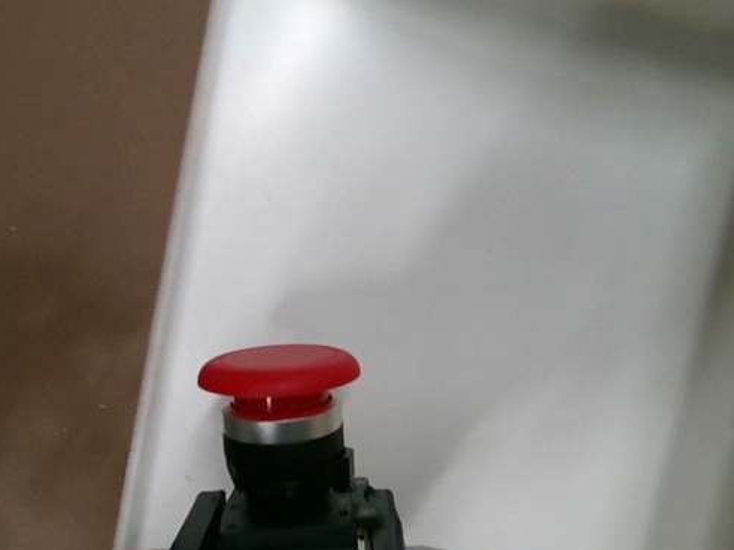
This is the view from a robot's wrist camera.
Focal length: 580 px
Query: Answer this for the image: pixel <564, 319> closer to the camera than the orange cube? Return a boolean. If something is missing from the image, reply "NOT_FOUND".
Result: NOT_FOUND
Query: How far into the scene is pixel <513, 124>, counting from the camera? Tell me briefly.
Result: The camera is 28.9 cm from pixel <513, 124>.
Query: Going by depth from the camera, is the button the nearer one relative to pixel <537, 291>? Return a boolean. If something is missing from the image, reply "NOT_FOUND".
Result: true
